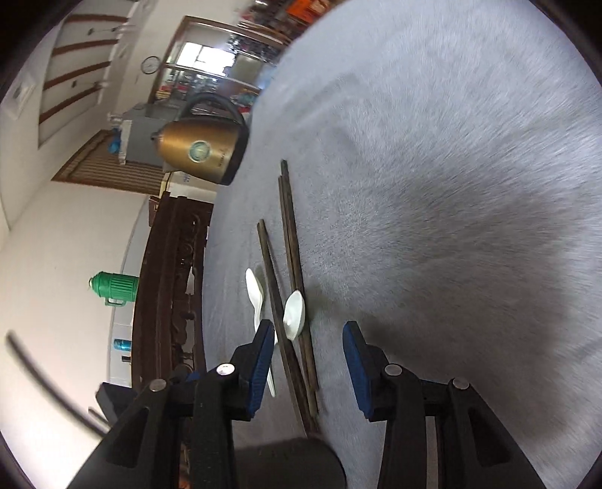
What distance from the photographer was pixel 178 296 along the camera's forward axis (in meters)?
0.630

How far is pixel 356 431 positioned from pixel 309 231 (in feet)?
0.476

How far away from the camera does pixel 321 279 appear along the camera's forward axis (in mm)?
158

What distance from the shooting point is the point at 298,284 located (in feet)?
0.573

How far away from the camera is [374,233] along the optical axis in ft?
0.406

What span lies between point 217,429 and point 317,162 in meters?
0.190

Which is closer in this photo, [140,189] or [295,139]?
[295,139]

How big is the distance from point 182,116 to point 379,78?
47.1 cm

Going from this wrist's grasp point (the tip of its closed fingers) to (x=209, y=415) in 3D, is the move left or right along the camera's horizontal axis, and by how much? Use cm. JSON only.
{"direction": "left", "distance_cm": 2.8}

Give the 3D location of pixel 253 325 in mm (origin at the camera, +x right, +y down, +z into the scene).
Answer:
(-57, 67, 245)

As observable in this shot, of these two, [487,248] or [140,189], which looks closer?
[487,248]

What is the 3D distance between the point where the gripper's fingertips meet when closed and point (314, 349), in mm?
33

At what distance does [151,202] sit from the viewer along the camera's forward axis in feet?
3.880

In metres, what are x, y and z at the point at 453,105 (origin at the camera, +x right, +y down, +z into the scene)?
(0.078, -0.084, 0.081)

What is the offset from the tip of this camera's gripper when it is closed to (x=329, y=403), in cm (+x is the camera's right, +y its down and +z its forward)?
(1.5, 5.4, 0.2)

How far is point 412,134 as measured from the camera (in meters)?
0.104

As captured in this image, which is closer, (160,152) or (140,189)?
(160,152)

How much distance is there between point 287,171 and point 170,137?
0.372 metres

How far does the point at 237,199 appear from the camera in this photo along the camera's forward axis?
385 mm

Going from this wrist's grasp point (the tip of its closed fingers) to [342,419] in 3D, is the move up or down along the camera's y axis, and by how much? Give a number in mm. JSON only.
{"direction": "down", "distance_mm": 59}

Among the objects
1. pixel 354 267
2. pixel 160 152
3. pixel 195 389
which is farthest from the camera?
pixel 160 152

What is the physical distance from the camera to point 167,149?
40.2 cm

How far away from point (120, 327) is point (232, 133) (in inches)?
61.54

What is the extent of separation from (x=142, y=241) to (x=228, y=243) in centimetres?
191.4

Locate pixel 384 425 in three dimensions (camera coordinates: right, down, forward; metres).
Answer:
(0.042, 0.084, 0.095)

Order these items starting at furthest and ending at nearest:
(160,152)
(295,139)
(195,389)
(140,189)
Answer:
(140,189), (160,152), (295,139), (195,389)

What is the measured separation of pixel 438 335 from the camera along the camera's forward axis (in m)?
0.084
